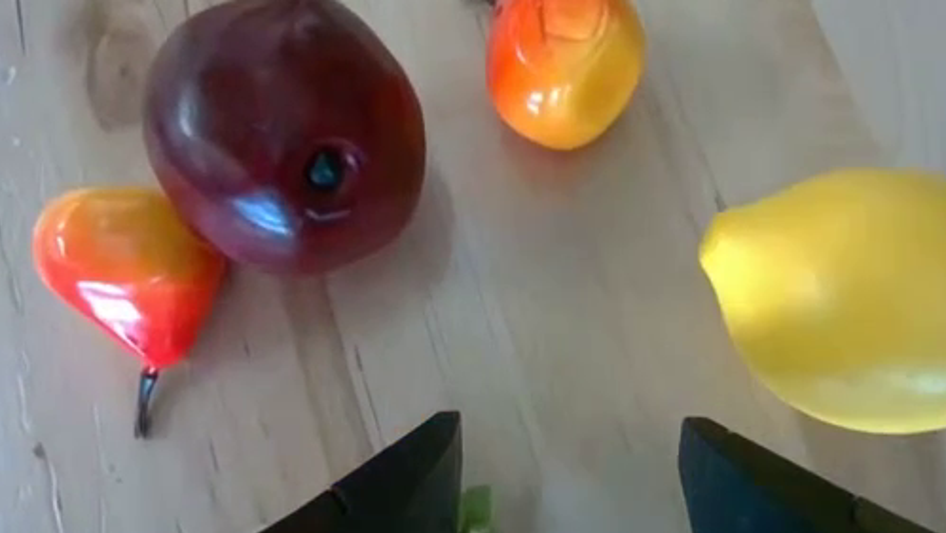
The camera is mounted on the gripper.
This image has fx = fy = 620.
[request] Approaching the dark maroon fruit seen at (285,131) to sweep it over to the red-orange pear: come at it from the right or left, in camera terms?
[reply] right
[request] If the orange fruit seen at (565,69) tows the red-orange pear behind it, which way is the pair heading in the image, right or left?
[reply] right
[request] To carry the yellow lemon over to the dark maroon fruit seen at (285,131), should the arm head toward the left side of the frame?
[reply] yes
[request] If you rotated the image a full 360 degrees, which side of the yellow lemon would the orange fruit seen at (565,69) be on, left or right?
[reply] left
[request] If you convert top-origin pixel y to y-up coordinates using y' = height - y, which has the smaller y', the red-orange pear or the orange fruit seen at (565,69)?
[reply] the red-orange pear
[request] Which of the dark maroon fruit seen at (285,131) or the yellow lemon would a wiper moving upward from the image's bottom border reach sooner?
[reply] the yellow lemon
